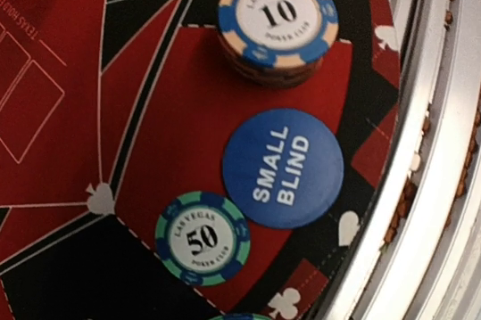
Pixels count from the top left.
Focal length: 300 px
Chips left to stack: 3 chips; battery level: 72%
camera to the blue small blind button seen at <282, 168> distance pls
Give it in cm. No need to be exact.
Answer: approximately 12 cm
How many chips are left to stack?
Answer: 3 chips
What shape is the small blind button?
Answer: The small blind button is a flat, round disc.
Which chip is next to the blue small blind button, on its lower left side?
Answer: The green and blue chip marked 50
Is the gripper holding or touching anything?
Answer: No gripper is visible in the photo, and nothing is seen being held.
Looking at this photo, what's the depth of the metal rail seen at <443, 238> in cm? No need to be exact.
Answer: approximately 12 cm
